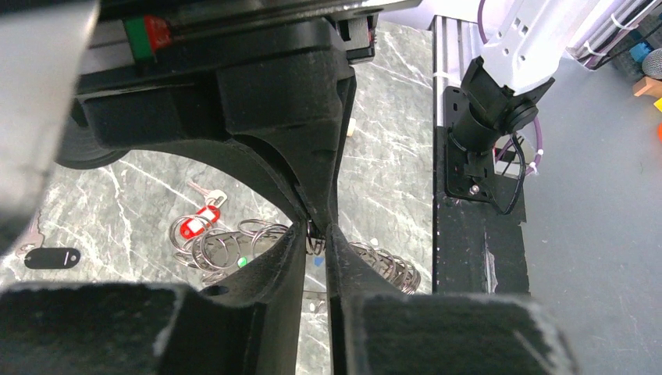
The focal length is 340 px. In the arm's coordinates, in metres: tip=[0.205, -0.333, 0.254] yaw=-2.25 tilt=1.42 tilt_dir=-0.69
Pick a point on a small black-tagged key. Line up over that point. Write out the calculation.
Small black-tagged key: pixel (47, 258)
Going straight down, the gripper lands at: (316, 229)
Offset right in the picture ≈ -0.266 m
Offset up in the picture ≈ 0.050 m, ignoring height (the point only appears below the landing spot because of the viewpoint)
Picture right, in the arm's axes = (cos(yaw), sin(yaw)) = (cos(-2.25), sin(-2.25)) = (-0.628, -0.778)
Picture up, in the arm's axes = (-sin(yaw), cos(yaw)) = (0.778, -0.628)
Move = offset right × picture right + offset up × picture up = -0.266 × (-0.628, -0.778) + 0.050 × (0.778, -0.628) = (0.206, 0.176) m
Target = tip + move = (0.205, -0.333) + (0.206, 0.176) = (0.411, -0.157) m
Length of the move = √(0.206² + 0.176²) = 0.271 m
Lined up to begin with (within 0.02 m)? 0.271 ≥ 0.02, so no
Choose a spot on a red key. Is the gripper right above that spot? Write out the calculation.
Red key: pixel (191, 228)
Going straight down, the gripper lands at: (316, 229)
Offset right in the picture ≈ -0.129 m
Offset up in the picture ≈ 0.094 m
Picture right, in the arm's axes = (cos(yaw), sin(yaw)) = (cos(-2.25), sin(-2.25)) = (-0.628, -0.778)
Picture up, in the arm's axes = (-sin(yaw), cos(yaw)) = (0.778, -0.628)
Move = offset right × picture right + offset up × picture up = -0.129 × (-0.628, -0.778) + 0.094 × (0.778, -0.628) = (0.154, 0.041) m
Target = tip + move = (0.205, -0.333) + (0.154, 0.041) = (0.359, -0.292) m
Length of the move = √(0.154² + 0.041²) = 0.159 m
Lined up (within 0.02 m)? 0.159 ≥ 0.02, so no
